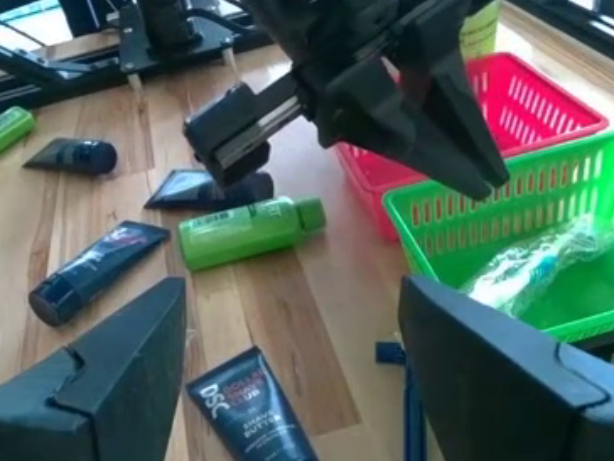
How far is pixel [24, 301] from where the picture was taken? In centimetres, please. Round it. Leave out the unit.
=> 36
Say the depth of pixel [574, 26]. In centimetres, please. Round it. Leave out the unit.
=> 53
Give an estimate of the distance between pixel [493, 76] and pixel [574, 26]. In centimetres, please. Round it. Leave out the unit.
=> 18
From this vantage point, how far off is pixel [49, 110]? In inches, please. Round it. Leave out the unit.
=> 22
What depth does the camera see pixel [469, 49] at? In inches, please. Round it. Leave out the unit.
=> 16
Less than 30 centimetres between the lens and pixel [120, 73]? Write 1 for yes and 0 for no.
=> 0
